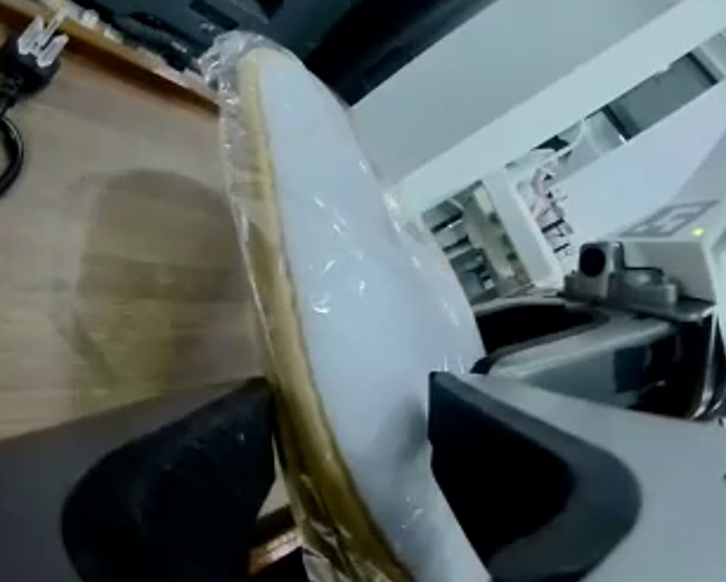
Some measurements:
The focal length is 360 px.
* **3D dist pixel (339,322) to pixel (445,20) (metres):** 1.024
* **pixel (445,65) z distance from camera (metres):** 0.620
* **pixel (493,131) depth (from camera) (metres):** 0.601
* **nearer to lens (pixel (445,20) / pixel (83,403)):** pixel (83,403)
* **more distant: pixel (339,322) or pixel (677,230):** pixel (677,230)
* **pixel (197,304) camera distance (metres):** 0.191
